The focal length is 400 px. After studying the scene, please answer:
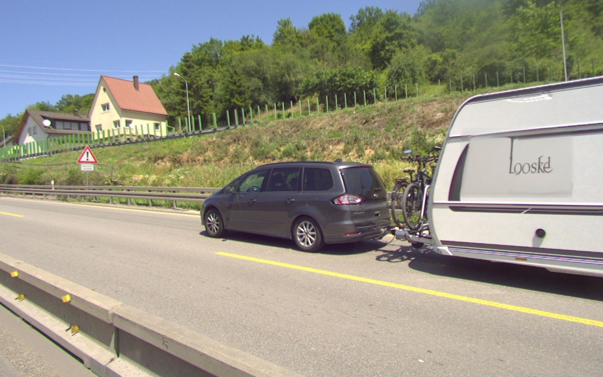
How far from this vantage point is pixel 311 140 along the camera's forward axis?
22.9 m

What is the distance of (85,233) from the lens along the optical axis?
10.8m

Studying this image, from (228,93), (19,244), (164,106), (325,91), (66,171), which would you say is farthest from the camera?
(164,106)

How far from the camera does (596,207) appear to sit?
4.52 metres

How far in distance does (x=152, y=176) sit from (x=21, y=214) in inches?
378

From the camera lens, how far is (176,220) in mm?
13382

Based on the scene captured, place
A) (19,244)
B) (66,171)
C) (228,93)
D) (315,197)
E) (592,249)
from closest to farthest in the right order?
1. (592,249)
2. (315,197)
3. (19,244)
4. (66,171)
5. (228,93)

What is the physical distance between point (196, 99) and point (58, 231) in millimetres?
50275

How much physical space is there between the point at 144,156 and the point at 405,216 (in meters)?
29.0

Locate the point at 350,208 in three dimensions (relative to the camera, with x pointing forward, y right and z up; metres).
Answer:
(6.85, 0.84, -0.32)

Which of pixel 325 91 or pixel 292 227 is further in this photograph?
pixel 325 91

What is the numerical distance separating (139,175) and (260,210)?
20512 millimetres

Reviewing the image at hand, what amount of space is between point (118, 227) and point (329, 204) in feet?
25.3

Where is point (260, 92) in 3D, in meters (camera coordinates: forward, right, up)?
(59.04, -6.12, 13.92)

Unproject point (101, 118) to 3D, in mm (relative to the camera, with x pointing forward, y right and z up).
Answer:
(56511, -28846, 9791)

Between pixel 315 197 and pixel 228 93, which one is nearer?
pixel 315 197

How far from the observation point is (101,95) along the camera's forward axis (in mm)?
56280

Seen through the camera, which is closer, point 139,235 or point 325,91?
point 139,235

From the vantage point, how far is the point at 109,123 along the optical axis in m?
55.5

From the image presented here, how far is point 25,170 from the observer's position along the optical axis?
34049 mm

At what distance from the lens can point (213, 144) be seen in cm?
2750

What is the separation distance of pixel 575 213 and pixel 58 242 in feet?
32.7

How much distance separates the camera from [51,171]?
31.9 meters
